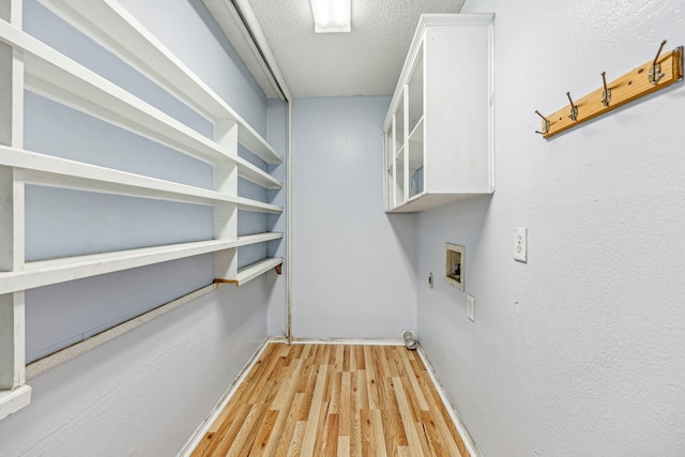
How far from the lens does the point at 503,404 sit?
1.18m

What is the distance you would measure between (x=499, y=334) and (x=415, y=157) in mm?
1101

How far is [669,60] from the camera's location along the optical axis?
55 centimetres

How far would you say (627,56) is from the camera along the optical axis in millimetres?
650

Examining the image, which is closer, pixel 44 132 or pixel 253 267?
pixel 44 132

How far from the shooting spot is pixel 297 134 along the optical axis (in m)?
2.86

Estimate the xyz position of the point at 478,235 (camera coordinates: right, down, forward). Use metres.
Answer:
(0.69, 0.04, 1.43)

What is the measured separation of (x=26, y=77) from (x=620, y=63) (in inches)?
57.0

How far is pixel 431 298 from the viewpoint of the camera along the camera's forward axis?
2.32m

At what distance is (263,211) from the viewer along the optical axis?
7.98 ft

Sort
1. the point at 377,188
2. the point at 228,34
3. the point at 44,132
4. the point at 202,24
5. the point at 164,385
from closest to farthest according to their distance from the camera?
1. the point at 44,132
2. the point at 164,385
3. the point at 202,24
4. the point at 228,34
5. the point at 377,188

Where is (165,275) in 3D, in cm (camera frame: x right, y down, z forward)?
(-79, 21, 126)

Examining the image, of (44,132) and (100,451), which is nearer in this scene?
(44,132)

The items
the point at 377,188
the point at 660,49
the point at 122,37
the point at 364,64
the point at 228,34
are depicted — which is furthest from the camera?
the point at 377,188

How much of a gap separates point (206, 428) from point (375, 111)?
2829mm

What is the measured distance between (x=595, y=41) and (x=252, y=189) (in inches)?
85.9

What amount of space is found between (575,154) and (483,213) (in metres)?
0.59

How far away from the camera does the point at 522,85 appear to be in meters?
1.07

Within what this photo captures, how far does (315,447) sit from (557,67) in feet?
6.42

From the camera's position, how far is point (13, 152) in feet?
1.87

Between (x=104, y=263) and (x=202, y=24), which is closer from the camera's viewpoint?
(x=104, y=263)

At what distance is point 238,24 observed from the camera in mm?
1745

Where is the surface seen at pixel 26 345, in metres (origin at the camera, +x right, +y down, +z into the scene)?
(-0.81, 0.30, 0.73)
